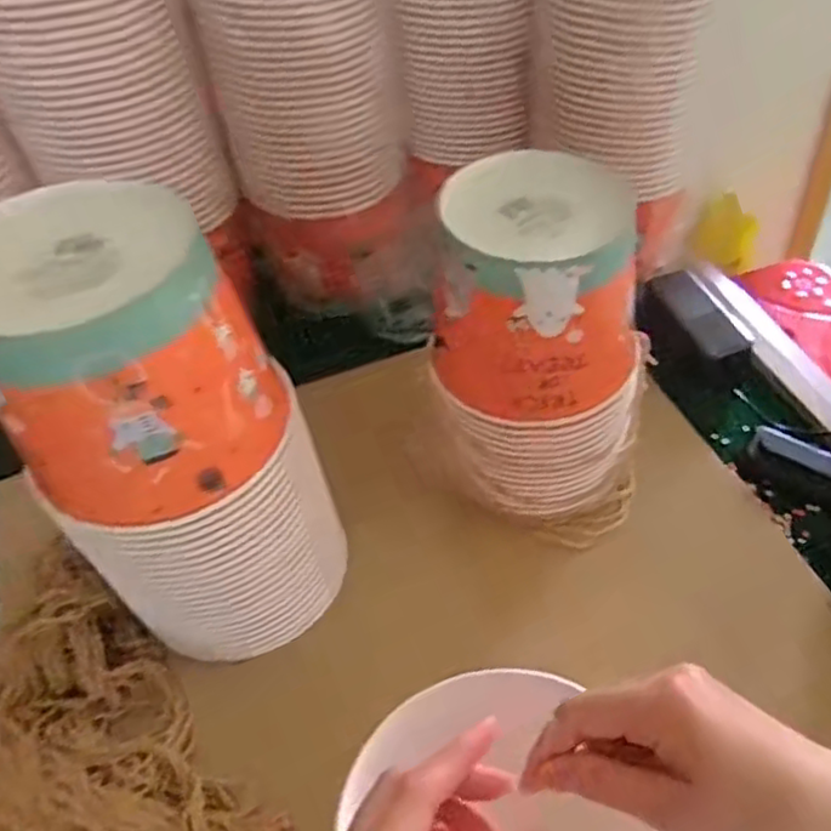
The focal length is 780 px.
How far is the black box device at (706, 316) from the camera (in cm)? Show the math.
Edges: (663, 274), (733, 357)
Physical size: about 11.2 cm
Apparent size = sqrt((733 - 663)^2 + (357 - 274)^2) = 109 px
Depth = focal length * physical size / apparent size = 780 * 11.2 / 109 = 80.1 cm
